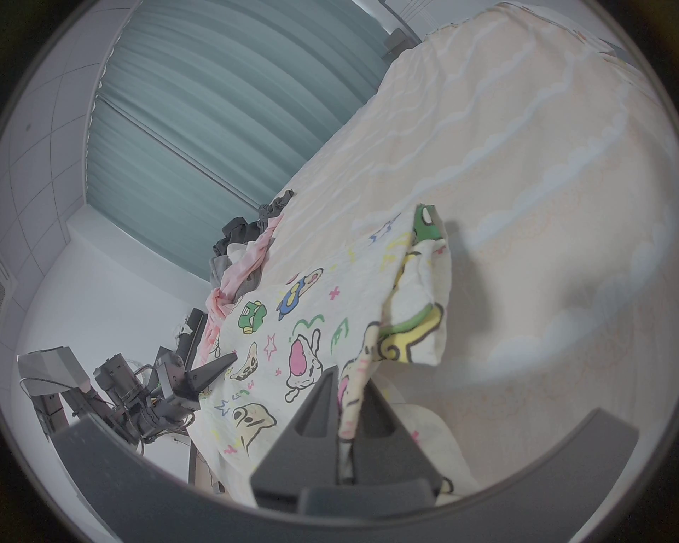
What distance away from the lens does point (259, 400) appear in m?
0.119

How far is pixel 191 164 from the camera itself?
1186mm

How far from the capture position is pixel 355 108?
1031mm

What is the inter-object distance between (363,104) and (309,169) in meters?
0.810

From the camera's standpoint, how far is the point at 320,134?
3.812 ft

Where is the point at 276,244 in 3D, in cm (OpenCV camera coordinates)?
(-16.0, -6.9, 44.9)

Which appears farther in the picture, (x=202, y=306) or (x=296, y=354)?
(x=202, y=306)

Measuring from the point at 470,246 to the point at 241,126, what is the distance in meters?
1.654

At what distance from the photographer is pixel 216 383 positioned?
17.7cm

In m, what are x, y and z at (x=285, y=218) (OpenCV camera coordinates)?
(-0.173, -0.171, 0.563)

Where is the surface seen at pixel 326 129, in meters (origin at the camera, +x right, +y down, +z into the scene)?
(-0.093, -1.042, 1.139)

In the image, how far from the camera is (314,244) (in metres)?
0.276

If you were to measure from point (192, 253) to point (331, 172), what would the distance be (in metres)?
2.355

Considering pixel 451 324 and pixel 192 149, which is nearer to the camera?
pixel 451 324

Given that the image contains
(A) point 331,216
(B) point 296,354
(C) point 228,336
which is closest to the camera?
(B) point 296,354

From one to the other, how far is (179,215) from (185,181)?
1.438 feet

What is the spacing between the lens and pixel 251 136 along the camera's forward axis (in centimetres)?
112.1

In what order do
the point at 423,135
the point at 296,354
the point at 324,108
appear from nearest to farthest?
1. the point at 296,354
2. the point at 423,135
3. the point at 324,108

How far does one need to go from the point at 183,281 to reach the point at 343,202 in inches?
110.81

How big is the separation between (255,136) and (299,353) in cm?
160.3

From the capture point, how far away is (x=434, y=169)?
6.03 inches

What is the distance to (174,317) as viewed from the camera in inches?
74.66

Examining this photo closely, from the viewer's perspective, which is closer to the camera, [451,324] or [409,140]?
[451,324]
